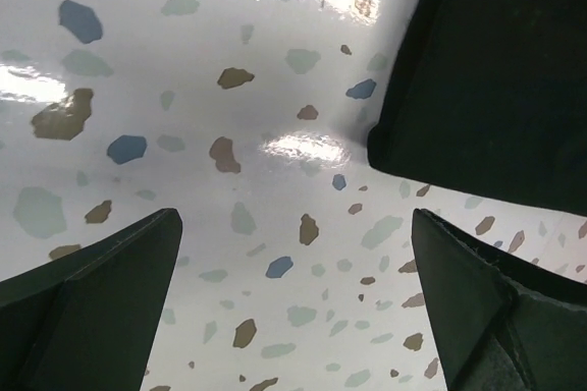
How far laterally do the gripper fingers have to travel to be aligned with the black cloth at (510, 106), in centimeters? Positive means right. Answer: +11.4
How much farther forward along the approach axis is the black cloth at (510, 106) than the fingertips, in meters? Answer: 0.080
